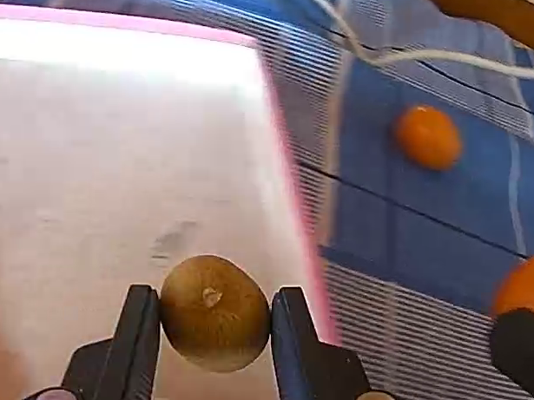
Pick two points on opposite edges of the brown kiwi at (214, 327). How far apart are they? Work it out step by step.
Actual span ≈ 2.7 cm
Opposite edges: (214, 255), (214, 371)
Span in pixels = 371 - 255 = 116 px
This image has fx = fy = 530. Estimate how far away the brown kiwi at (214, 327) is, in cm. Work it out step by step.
Distance from the camera = focal length · actual span / span in pixels = 530 · 2.7 / 116 = 12.3 cm
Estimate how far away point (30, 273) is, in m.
0.18
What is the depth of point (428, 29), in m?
0.40
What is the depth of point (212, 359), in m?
0.11
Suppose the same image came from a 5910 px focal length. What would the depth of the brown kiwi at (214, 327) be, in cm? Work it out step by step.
Distance from the camera = focal length · actual span / span in pixels = 5910 · 2.7 / 116 = 137.6 cm
